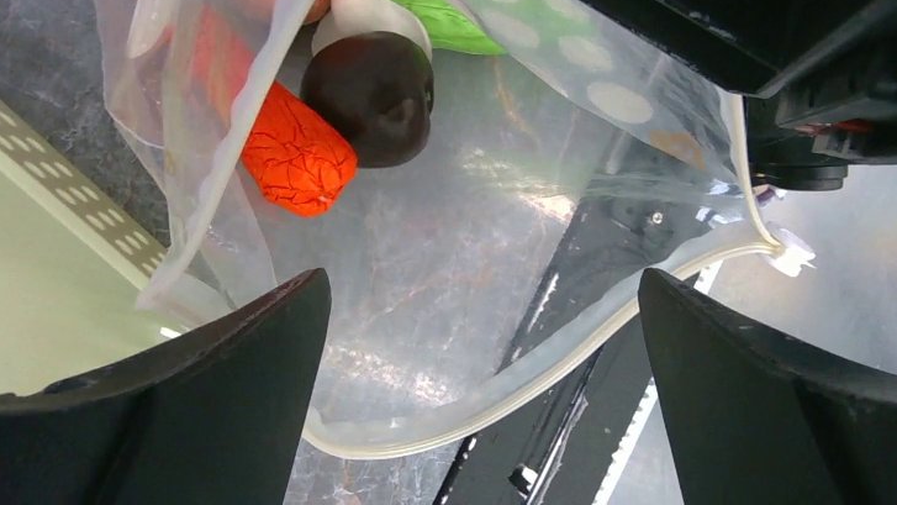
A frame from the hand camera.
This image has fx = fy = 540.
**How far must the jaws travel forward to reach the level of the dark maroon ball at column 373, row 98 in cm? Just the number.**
10.9

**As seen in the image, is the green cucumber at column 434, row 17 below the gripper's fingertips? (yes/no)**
No

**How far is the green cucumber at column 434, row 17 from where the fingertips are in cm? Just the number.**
18.1

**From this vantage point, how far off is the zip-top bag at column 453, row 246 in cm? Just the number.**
33.9

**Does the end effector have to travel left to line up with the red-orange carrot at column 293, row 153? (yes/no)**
Yes

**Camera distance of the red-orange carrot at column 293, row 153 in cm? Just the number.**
21.1

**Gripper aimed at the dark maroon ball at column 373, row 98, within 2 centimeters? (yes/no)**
No

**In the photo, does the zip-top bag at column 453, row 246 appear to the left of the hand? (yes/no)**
Yes

